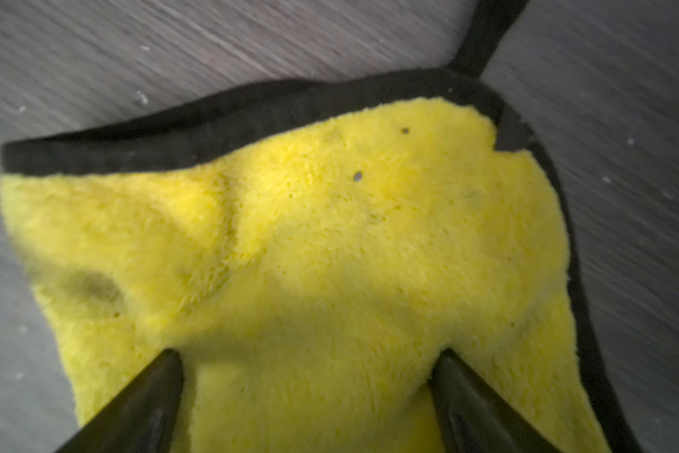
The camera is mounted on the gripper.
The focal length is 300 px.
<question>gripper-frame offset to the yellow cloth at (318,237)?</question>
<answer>Left 0.4 centimeters; up 3.9 centimeters; forward 0.9 centimeters.</answer>
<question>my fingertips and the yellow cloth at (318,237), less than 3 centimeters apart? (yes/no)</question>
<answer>No.</answer>
